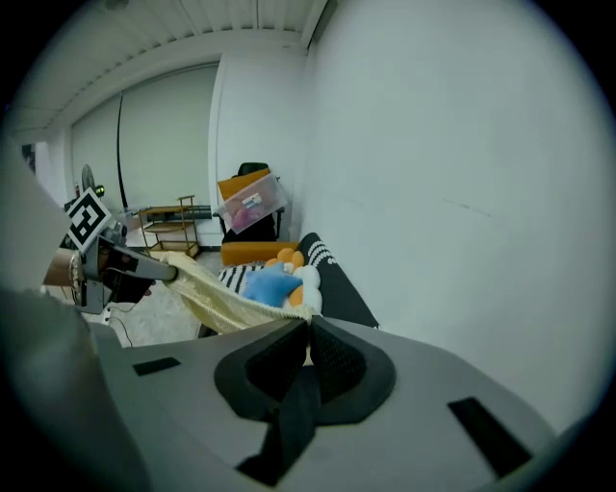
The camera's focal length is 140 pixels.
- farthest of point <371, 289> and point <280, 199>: point <280, 199>
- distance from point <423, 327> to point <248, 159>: 183 cm
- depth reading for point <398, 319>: 31 cm
